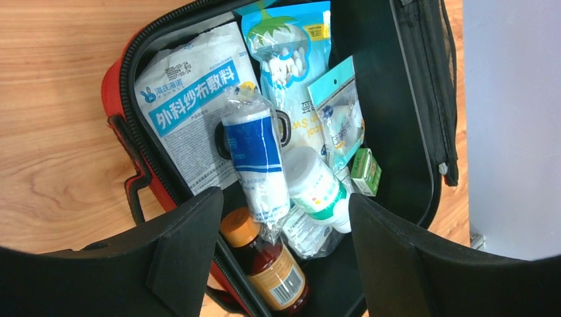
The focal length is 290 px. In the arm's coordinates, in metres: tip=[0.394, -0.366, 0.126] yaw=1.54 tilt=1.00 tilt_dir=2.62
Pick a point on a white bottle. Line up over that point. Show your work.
White bottle: pixel (318, 191)
Going straight down, the gripper lands at: (218, 181)
Offset right in the image ≈ 0.069 m
Offset up in the image ≈ -0.009 m
Image right, in the arm's axes = (cos(yaw), sin(yaw)) = (cos(1.54), sin(1.54)) = (0.031, 1.000)
Image up, in the arm's axes = (-sin(yaw), cos(yaw)) = (-1.000, 0.031)
Move = offset right × image right + offset up × image up = 0.069 × (0.031, 1.000) + (-0.009) × (-1.000, 0.031) = (0.011, 0.069) m
New position = tip + move = (0.394, -0.366) + (0.011, 0.069) = (0.405, -0.297) m
Distance to move = √(0.011² + 0.069²) = 0.070 m
Lined up before the move (within 0.02 m)? 0.070 ≥ 0.02, so no
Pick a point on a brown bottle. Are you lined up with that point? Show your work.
Brown bottle: pixel (271, 269)
Going straight down, the gripper lands at: (218, 181)
Offset right in the image ≈ 0.033 m
Offset up in the image ≈ -0.068 m
Image right, in the arm's axes = (cos(yaw), sin(yaw)) = (cos(1.54), sin(1.54)) = (0.031, 1.000)
Image up, in the arm's axes = (-sin(yaw), cos(yaw)) = (-1.000, 0.031)
Move = offset right × image right + offset up × image up = 0.033 × (0.031, 1.000) + (-0.068) × (-1.000, 0.031) = (0.069, 0.031) m
New position = tip + move = (0.394, -0.366) + (0.069, 0.031) = (0.463, -0.335) m
Distance to move = √(0.069² + 0.031²) = 0.076 m
Lined up (within 0.02 m)? 0.076 ≥ 0.02, so no
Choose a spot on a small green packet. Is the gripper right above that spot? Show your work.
Small green packet: pixel (367, 171)
Going straight down, the gripper lands at: (218, 181)
Offset right in the image ≈ 0.152 m
Offset up in the image ≈ 0.005 m
Image right, in the arm's axes = (cos(yaw), sin(yaw)) = (cos(1.54), sin(1.54)) = (0.031, 1.000)
Image up, in the arm's axes = (-sin(yaw), cos(yaw)) = (-1.000, 0.031)
Move = offset right × image right + offset up × image up = 0.152 × (0.031, 1.000) + 0.005 × (-1.000, 0.031) = (0.000, 0.152) m
New position = tip + move = (0.394, -0.366) + (0.000, 0.152) = (0.394, -0.214) m
Distance to move = √(0.000² + 0.152²) = 0.152 m
Lined up (within 0.02 m)? 0.152 ≥ 0.02, so no
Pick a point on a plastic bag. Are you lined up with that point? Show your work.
Plastic bag: pixel (332, 89)
Going straight down, the gripper lands at: (218, 181)
Offset right in the image ≈ 0.104 m
Offset up in the image ≈ 0.081 m
Image right, in the arm's axes = (cos(yaw), sin(yaw)) = (cos(1.54), sin(1.54)) = (0.031, 1.000)
Image up, in the arm's axes = (-sin(yaw), cos(yaw)) = (-1.000, 0.031)
Move = offset right × image right + offset up × image up = 0.104 × (0.031, 1.000) + 0.081 × (-1.000, 0.031) = (-0.078, 0.107) m
New position = tip + move = (0.394, -0.366) + (-0.078, 0.107) = (0.316, -0.259) m
Distance to move = √((-0.078)² + 0.107²) = 0.132 m
Lined up (within 0.02 m)? 0.132 ≥ 0.02, so no
